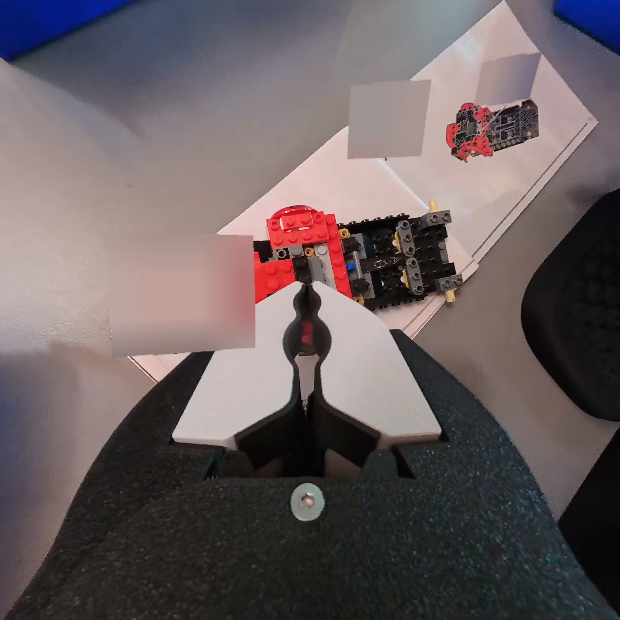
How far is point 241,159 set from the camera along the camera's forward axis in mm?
172

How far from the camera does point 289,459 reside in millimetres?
161

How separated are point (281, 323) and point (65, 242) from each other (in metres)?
0.135

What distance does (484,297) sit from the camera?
0.200m

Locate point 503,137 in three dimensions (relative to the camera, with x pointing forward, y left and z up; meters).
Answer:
(0.215, -0.148, 0.132)

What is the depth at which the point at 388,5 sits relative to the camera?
0.676 ft

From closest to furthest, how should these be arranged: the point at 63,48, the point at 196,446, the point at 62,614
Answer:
the point at 62,614
the point at 196,446
the point at 63,48

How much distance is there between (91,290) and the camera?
0.149 m

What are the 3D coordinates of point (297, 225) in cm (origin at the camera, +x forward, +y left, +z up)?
(15.1, 0.7, 4.6)

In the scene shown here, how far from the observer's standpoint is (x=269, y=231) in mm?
151

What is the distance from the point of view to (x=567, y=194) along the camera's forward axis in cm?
22.5

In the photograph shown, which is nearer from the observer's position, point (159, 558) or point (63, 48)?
point (159, 558)

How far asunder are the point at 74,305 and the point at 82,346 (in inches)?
0.86

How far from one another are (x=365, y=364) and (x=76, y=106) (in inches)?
8.20

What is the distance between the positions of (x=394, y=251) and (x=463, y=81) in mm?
153

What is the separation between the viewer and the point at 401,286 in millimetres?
181

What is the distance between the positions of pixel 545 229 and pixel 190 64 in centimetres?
27.2

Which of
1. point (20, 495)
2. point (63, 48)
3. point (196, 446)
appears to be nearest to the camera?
point (196, 446)

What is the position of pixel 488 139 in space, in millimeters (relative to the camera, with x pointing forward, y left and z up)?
(212, -135, 129)

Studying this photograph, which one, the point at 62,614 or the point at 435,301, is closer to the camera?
the point at 62,614

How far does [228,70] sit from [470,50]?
18.7 centimetres

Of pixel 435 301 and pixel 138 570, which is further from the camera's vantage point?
pixel 435 301

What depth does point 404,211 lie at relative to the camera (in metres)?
0.184
